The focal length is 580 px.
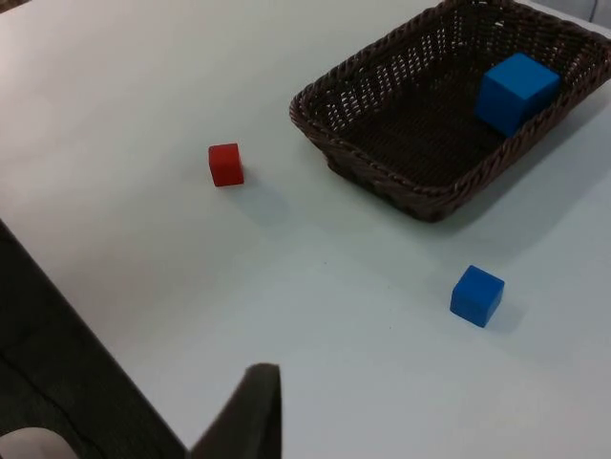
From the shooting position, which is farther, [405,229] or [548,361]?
[405,229]

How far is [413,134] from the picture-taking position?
605mm

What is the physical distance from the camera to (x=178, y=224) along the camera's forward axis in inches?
22.04

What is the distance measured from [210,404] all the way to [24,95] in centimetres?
49.1

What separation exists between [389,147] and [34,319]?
1191 millimetres

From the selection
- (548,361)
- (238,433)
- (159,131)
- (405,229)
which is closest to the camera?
(238,433)

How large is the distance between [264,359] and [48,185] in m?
0.315

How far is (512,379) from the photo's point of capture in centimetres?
43.3

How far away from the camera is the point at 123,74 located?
73.1 cm

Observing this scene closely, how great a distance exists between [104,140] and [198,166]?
0.121 m

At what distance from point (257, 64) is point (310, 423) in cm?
47.0

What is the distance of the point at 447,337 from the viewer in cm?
45.9

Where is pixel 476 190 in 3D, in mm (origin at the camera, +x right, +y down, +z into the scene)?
(143, -45, 483)

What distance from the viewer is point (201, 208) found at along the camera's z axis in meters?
0.571

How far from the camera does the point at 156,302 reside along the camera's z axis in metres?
0.501

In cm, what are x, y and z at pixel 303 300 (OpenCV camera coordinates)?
(-0.1, 4.7, 49.1)

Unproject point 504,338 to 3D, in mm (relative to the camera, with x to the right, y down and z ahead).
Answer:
(156, 72, 455)

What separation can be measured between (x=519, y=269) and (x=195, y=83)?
1.431ft

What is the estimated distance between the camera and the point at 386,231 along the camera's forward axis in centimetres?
53.5

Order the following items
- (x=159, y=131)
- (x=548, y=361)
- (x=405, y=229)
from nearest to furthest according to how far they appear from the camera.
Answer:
(x=548, y=361) < (x=405, y=229) < (x=159, y=131)

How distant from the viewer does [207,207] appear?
22.50 inches

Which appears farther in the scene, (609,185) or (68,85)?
(68,85)

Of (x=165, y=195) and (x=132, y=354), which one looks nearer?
(x=132, y=354)
